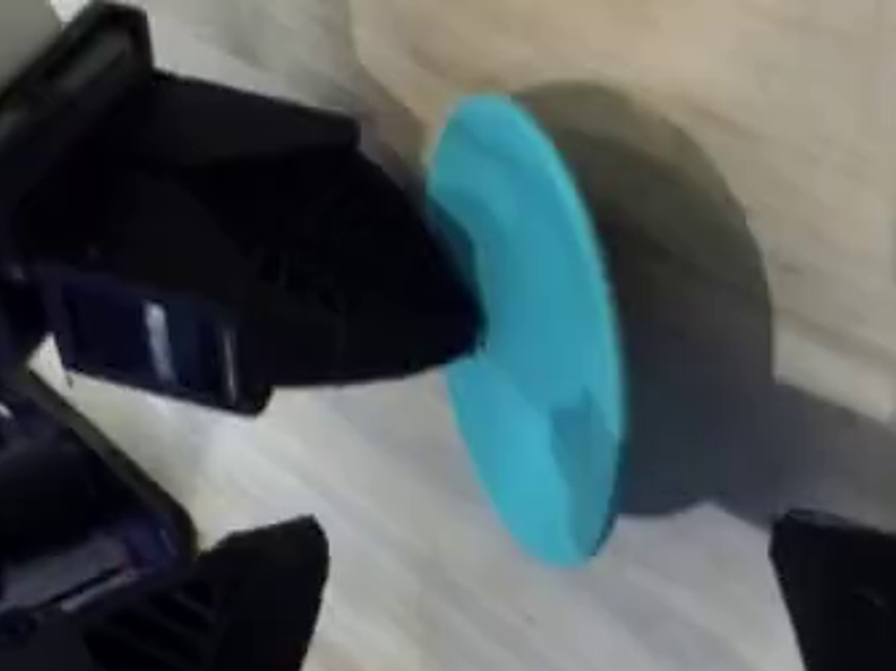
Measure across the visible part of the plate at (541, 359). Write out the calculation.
True size ≈ 11.1 cm
Edge pixels: (505, 96), (555, 561)
Size in pixels = sqrt((555 - 505)^2 + (561 - 96)^2) = 468 px
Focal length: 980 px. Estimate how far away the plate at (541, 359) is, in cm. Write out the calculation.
Distance = focal length * true size / size in pixels = 980 * 11.1 / 468 = 23.2 cm
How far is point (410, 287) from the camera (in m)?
0.257
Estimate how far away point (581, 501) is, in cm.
22.8
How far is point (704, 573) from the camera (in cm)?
26.4
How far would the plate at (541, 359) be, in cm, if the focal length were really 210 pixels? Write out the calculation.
Distance = focal length * true size / size in pixels = 210 * 11.1 / 468 = 5.0 cm
